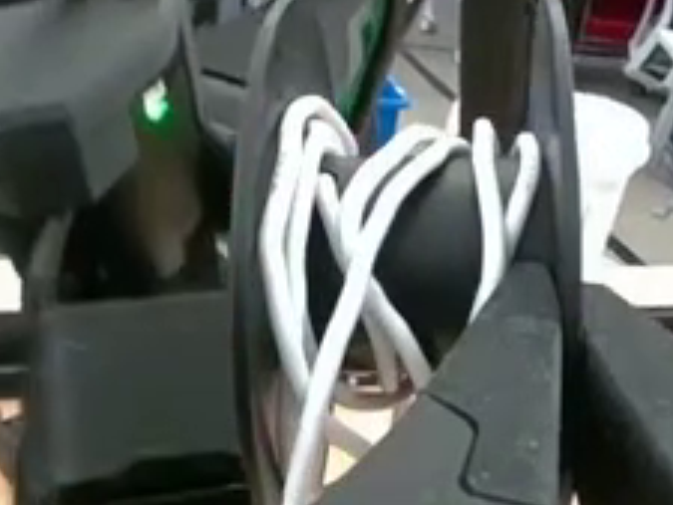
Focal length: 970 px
- How far from the camera would you say point [444, 467] is?
(a) 6.5 cm
(b) 10.4 cm
(c) 4.0 cm
(d) 2.5 cm
- a
- Point [201, 273] vs point [450, 437], which is nearer the lens?
(a) point [201, 273]
(b) point [450, 437]
- b
- Let me know the depth of point [495, 369].
(a) 4.9 cm
(b) 7.9 cm
(c) 3.0 cm
(d) 1.8 cm
- b
